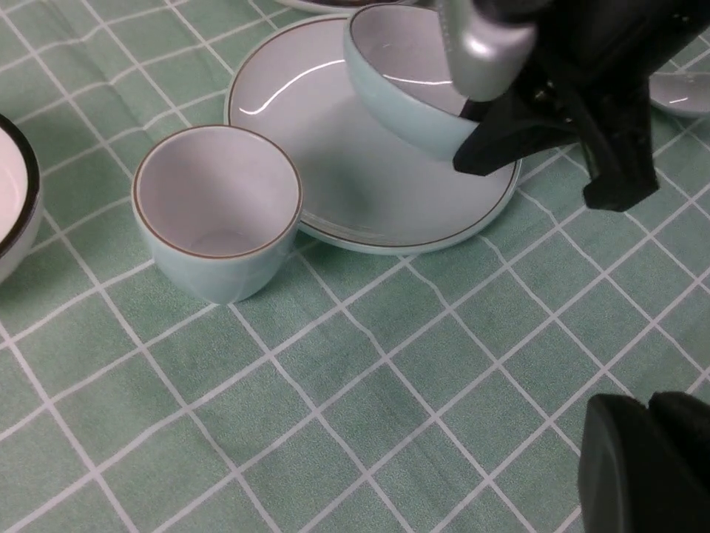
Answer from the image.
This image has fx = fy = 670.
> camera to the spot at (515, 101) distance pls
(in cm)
around 28.1 cm
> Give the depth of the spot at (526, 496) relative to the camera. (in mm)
around 326 mm
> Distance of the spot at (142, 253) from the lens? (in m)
around 0.358 m
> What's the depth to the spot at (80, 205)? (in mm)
around 366 mm
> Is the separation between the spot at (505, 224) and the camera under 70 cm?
yes
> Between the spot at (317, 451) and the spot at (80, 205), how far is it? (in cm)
around 18.3 cm
